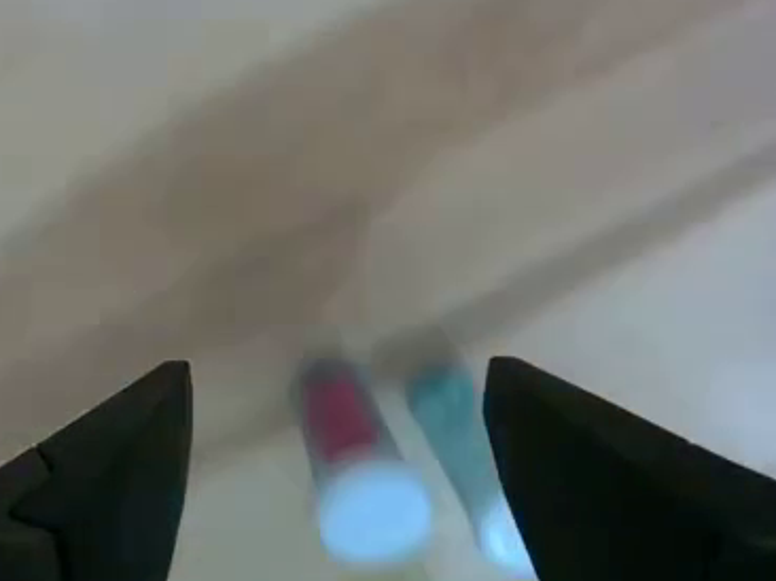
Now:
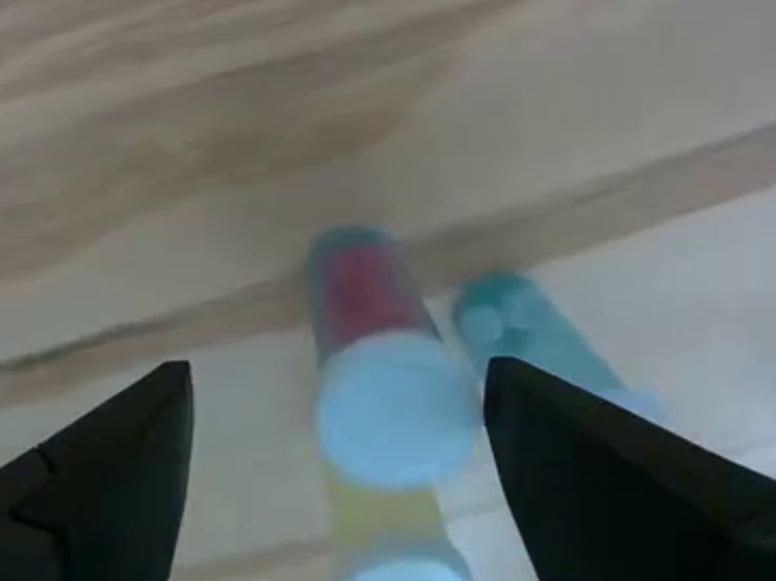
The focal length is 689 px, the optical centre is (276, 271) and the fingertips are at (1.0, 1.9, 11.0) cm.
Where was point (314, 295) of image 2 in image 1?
[303, 419]
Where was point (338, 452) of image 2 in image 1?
[337, 543]
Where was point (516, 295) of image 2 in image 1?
[453, 384]
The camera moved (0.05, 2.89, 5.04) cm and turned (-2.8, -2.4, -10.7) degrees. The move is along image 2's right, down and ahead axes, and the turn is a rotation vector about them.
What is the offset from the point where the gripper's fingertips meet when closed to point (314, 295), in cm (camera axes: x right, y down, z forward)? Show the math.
In image 1: (303, 419)
Lens distortion: small
Without the rotation = (303, 419) rotated by (2.8, 2.4, 10.7) degrees = (307, 390)
Parallax in y = 390 - 295 = 95 px
Pixels from centre = 390 - 271 = 119 px
Depth = (focal length · move down - pixels from centre · move ahead) / parallax = (689 · 2.89 - 119 · 5.04) / 95 = (1991.21 - 599.76) / 95 = 1391.45 / 95 = 14.6 cm
Right of the camera = (x - centre x) · depth / focal length = (314 - 276) · 14.6 / 689 = 0.8 cm
Down from the camera = (y - centre y) · depth / focal length = (295 - 271) · 14.6 / 689 = 0.5 cm
Offset = (right, down, depth) - fingertips = (0.8, 0.5, 14.6) - (1.0, 1.9, 11.0) = (-0.2, -1.4, 3.6) cm
Between the fingers? no
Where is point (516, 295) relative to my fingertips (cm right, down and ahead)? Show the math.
In image 1: (453, 384)
Lens distortion: small
Without the rotation = (453, 384) rotated by (2.8, 2.4, 10.7) degrees = (461, 384)
Parallax in y = 384 - 295 = 89 px
Pixels from centre = 384 - 271 = 113 px
Depth = (focal length · move down - pixels from centre · move ahead) / parallax = (689 · 2.89 - 113 · 5.04) / 89 = (1991.21 - 569.52) / 89 = 1421.69 / 89 = 16.0 cm
Right of the camera = (x - centre x) · depth / focal length = (516 - 276) · 16.0 / 689 = 5.6 cm
Down from the camera = (y - centre y) · depth / focal length = (295 - 271) · 16.0 / 689 = 0.6 cm
Offset = (right, down, depth) - fingertips = (5.6, 0.6, 16.0) - (1.0, 1.9, 11.0) = (4.6, -1.3, 5.0) cm
Between the fingers? no
